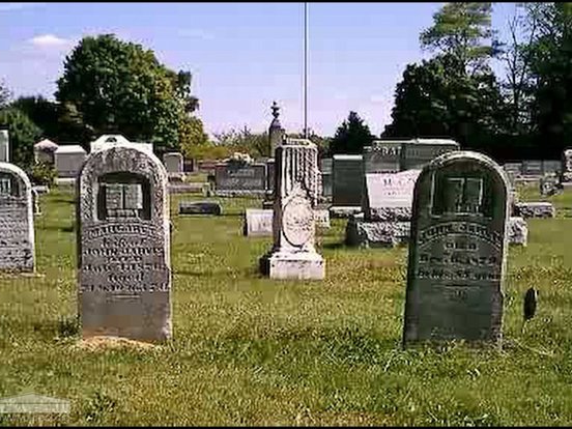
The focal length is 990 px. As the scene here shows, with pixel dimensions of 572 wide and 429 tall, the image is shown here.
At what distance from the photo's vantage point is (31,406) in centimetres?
493

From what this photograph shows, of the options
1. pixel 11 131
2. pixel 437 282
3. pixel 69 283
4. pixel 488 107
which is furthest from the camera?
pixel 488 107

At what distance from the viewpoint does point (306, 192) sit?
1318 centimetres

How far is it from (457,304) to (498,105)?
43.7 meters

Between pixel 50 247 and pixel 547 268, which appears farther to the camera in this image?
pixel 50 247

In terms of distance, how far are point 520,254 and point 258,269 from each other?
4341 mm

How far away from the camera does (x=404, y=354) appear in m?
6.96

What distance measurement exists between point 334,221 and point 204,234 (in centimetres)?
401

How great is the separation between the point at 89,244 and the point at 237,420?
9.32 feet

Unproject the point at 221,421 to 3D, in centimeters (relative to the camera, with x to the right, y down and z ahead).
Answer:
(-34, 107, 511)

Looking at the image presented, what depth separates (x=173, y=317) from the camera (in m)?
8.66

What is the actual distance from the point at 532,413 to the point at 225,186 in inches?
1126

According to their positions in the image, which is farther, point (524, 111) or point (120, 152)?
point (524, 111)

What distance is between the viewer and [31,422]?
4827mm

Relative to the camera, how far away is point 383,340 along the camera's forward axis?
7556 millimetres

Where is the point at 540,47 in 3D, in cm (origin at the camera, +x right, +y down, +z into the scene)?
(418, -275, 1620)

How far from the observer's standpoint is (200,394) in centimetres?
564

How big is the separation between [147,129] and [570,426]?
47947 mm

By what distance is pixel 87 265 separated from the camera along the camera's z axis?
7548 millimetres

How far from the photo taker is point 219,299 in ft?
33.0

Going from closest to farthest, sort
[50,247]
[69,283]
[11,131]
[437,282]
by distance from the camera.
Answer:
[437,282] → [69,283] → [50,247] → [11,131]

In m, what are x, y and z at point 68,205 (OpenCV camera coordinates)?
(-6.05, -0.25, 27.55)

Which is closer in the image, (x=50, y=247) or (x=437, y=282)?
(x=437, y=282)
